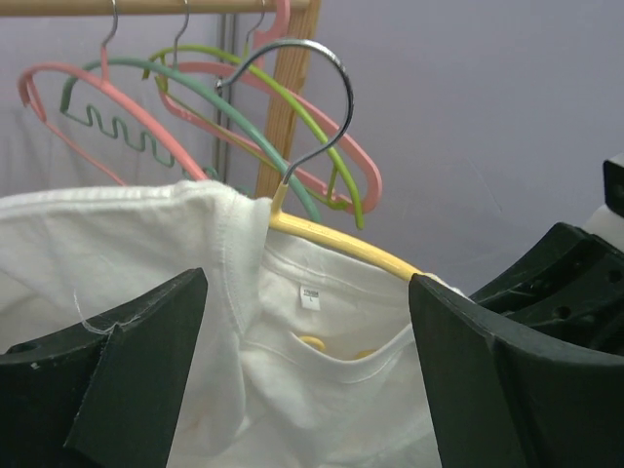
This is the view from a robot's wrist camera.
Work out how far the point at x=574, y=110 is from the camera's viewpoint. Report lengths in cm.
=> 55.6 centimeters
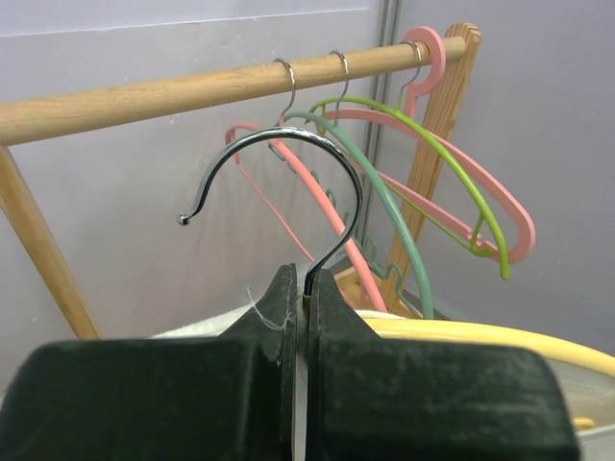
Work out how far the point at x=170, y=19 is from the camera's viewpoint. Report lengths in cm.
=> 47.2 centimeters
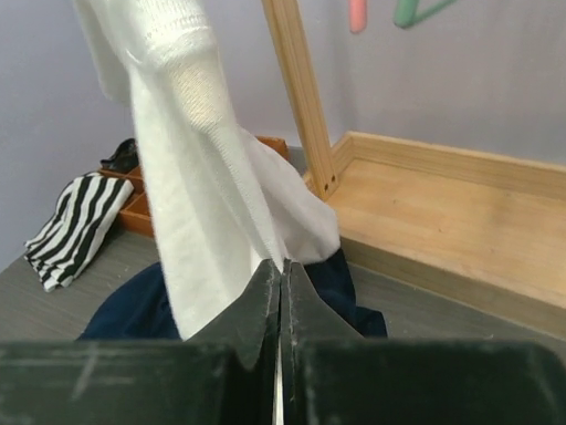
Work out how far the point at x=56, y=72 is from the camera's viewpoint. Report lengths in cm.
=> 85.6 centimeters
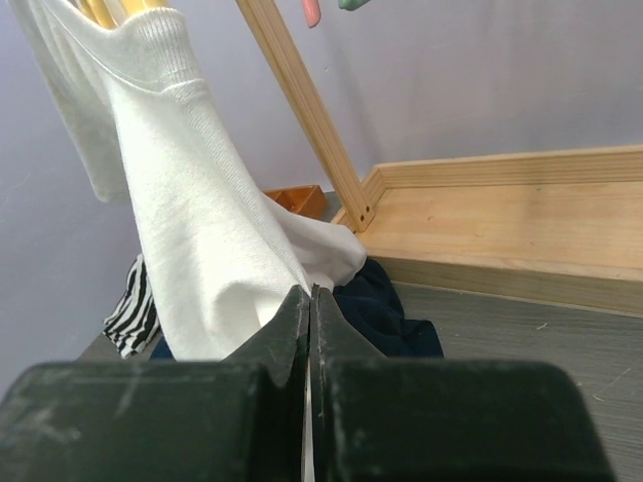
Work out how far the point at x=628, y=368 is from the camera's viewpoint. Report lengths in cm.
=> 36.5 centimeters
